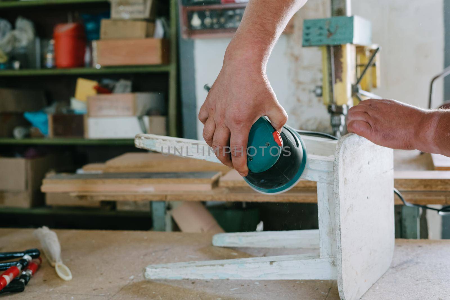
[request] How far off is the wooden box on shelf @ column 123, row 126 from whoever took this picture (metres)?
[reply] Somewhere near 2.475 metres.
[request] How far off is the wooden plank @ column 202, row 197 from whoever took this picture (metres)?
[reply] Somewhere near 1.738 metres.
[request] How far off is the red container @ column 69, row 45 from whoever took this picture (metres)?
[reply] Somewhere near 2.634 metres.
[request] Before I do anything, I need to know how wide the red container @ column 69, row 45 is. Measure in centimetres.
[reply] Roughly 13.0 centimetres.
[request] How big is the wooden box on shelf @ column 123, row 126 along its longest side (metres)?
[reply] Roughly 0.317 metres.
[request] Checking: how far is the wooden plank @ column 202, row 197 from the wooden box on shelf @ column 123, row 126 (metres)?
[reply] I'd say 0.843 metres.
